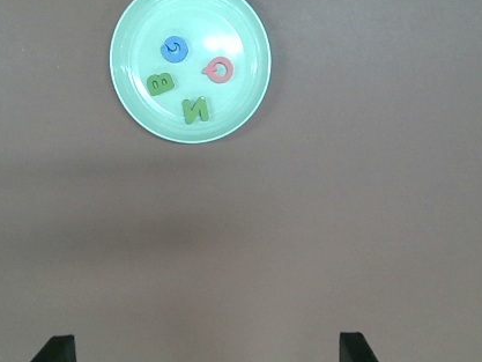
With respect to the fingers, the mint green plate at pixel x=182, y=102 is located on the left.
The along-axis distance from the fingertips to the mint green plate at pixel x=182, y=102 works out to 43.0cm.
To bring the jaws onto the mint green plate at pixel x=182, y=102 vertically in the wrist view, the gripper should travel 10.9cm up.
